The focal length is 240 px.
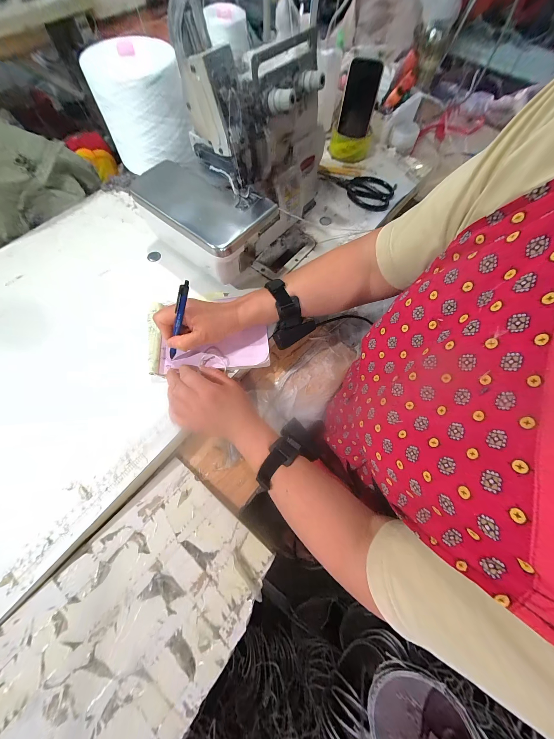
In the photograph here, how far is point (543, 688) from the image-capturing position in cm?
12.3

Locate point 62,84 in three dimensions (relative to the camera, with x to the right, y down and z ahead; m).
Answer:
(-0.924, -1.230, 1.038)

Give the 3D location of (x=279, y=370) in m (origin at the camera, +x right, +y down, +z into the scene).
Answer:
(0.004, 0.003, 0.445)

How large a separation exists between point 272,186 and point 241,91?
117 mm

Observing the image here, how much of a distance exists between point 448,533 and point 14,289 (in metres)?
0.687

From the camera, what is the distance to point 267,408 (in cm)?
41.2

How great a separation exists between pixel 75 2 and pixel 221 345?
1538 mm

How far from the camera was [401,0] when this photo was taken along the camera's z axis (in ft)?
2.012

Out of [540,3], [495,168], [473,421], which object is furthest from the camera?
[540,3]

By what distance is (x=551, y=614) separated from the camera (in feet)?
0.367

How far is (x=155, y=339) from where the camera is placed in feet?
1.285

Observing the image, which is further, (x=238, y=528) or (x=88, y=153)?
(x=88, y=153)

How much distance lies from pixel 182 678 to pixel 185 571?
9.7 cm

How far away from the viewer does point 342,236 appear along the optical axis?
507 mm

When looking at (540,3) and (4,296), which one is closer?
(4,296)

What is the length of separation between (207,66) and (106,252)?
0.334 m

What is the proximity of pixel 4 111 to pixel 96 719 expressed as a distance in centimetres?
214.0

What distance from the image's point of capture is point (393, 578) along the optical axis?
20.8 cm

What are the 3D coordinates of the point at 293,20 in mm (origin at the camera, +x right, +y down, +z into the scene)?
(38, -831, 574)

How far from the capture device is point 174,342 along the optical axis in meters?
0.351

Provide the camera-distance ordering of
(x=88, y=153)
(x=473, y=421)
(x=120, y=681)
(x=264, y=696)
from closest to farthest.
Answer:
(x=473, y=421), (x=120, y=681), (x=264, y=696), (x=88, y=153)

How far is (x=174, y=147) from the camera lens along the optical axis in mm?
479

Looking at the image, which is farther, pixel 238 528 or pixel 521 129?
pixel 238 528
